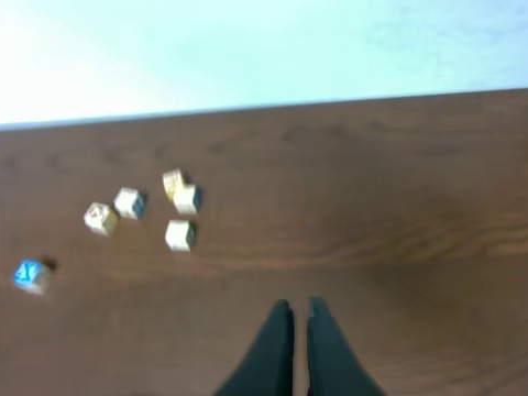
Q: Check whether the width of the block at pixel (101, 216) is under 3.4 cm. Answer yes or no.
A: no
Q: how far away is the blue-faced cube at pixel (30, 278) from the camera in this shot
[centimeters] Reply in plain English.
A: 48.8 cm from the camera.
